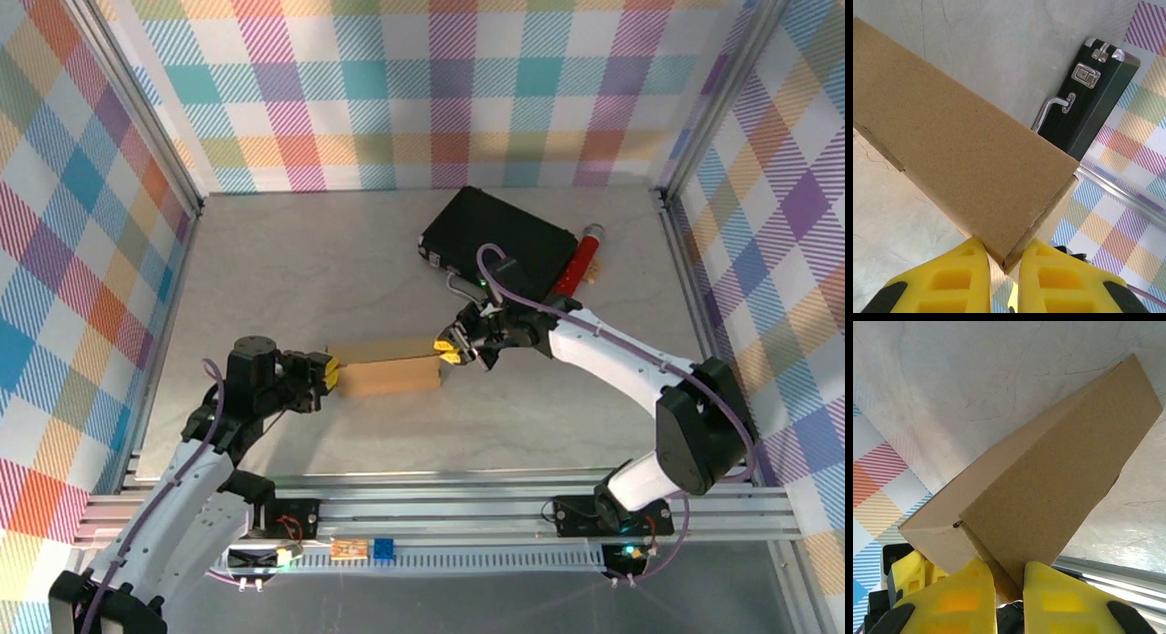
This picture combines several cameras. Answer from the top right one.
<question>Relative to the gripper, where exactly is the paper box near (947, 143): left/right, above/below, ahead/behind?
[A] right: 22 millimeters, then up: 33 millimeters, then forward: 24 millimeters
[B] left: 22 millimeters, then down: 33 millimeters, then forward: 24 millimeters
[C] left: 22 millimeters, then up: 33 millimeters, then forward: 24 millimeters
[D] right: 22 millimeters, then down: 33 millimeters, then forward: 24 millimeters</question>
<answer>[C]</answer>
